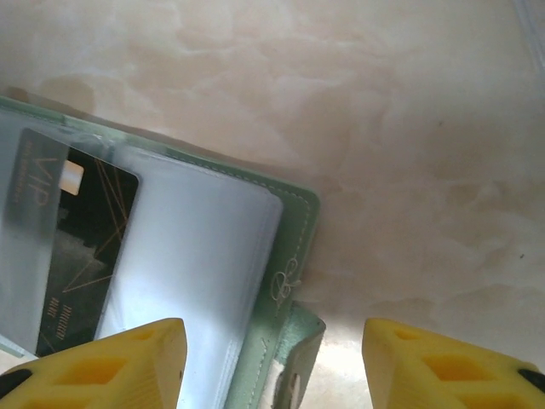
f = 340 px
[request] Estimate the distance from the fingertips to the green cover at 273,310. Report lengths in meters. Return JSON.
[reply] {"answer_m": 0.029}
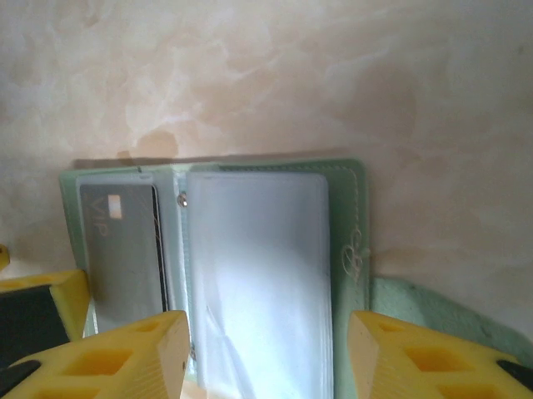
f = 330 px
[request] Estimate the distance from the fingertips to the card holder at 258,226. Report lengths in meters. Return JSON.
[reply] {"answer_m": 0.041}
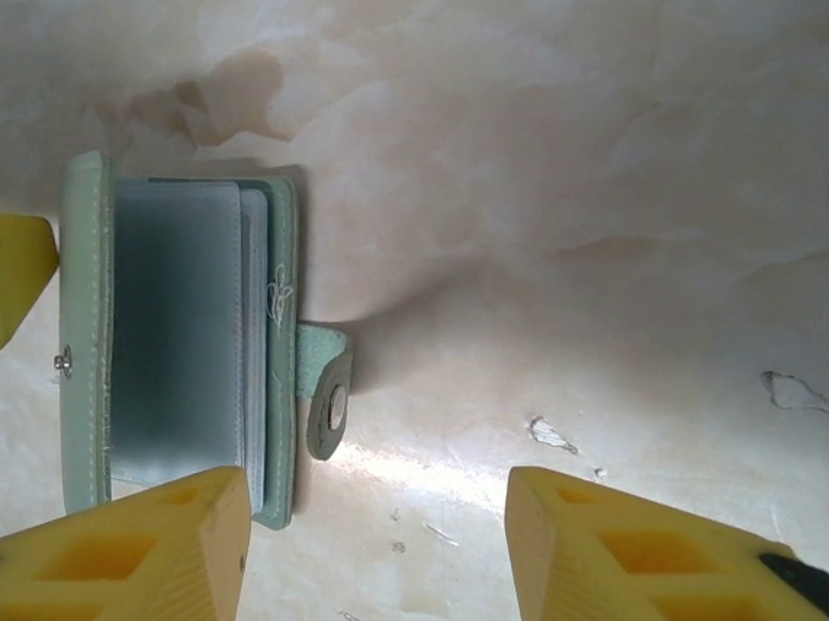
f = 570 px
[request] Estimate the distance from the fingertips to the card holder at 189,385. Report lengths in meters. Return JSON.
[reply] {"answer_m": 0.096}
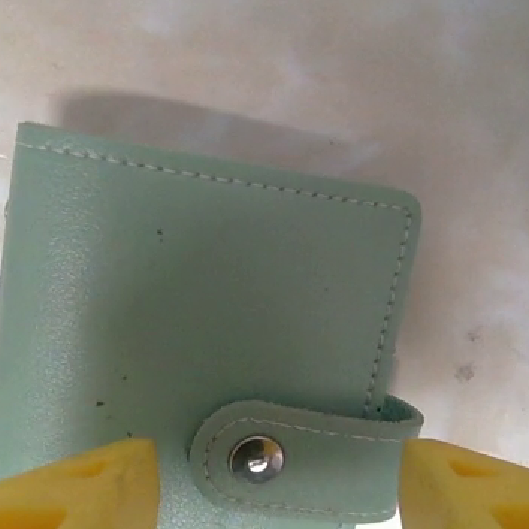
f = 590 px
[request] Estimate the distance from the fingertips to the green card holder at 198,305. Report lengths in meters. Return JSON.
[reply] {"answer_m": 0.029}
